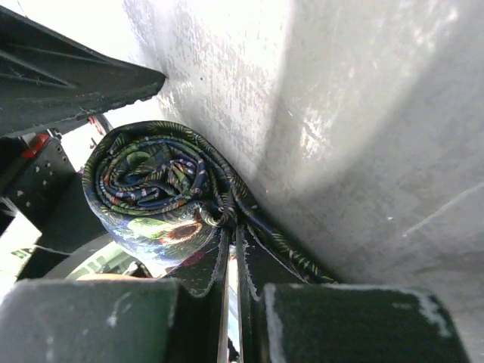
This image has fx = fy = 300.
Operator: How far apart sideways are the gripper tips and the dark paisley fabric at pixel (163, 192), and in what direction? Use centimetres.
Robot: 3.1 left
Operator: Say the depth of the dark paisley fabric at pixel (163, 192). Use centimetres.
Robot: 13.0
